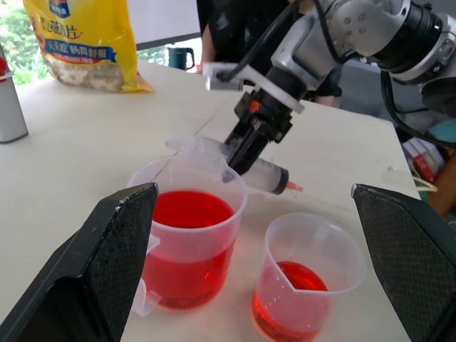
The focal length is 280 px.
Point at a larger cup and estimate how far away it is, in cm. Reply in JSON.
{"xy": [309, 249], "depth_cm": 25.4}
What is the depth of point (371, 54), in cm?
25.8
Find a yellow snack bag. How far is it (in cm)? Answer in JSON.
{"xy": [84, 35], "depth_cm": 49.5}
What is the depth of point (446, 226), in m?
0.07
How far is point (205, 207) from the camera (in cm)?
26.0
